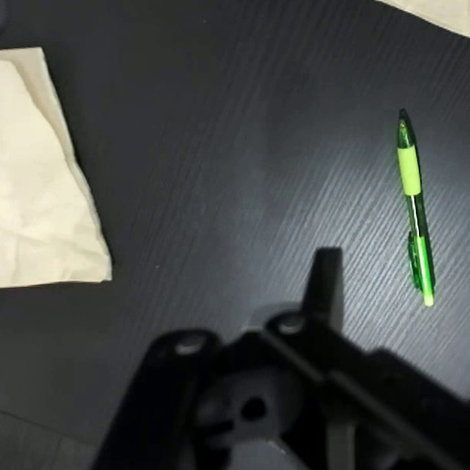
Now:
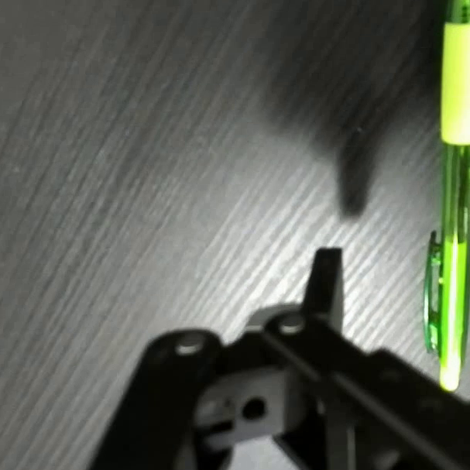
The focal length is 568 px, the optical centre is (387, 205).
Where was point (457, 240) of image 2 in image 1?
[419, 234]
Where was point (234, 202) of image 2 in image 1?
[316, 228]
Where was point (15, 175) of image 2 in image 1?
[220, 225]
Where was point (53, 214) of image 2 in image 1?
[237, 241]
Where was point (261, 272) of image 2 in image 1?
hidden
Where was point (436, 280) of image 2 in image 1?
[414, 254]
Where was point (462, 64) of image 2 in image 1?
[406, 164]
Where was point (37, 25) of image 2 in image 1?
[228, 165]
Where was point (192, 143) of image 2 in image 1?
[296, 205]
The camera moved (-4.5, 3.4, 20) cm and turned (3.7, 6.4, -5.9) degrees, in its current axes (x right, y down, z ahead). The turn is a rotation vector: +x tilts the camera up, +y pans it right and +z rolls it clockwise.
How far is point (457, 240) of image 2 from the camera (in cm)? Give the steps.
Same point in image 1: (419, 234)
Lens distortion: small
Corrected for the turn = (419, 234) rotated by (-3.7, -6.4, 5.9) degrees = (351, 271)
Shift in x = 351 - 457 = -106 px
Pixels from centre = 351 - 387 = -36 px
Depth = (focal length · move right - pixels from centre · move ahead) / shift = (568 · (-4.5) - (-36) · 20) / (-106) = (-2556 - (-720)) / (-106) = -1836 / (-106) = 17.3 cm
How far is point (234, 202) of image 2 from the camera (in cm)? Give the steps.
Same point in image 1: (316, 228)
Lens distortion: small
Corrected for the turn = (316, 228) rotated by (-3.7, -6.4, 5.9) degrees = (246, 255)
Shift in y = 255 - 202 = 53 px
Pixels from centre = 255 - 205 = 50 px
Depth = (focal length · move down - pixels from centre · move ahead) / shift = (568 · 3.4 - 50 · 20) / 53 = (1931.2 - 1000) / 53 = 931.2 / 53 = 17.6 cm
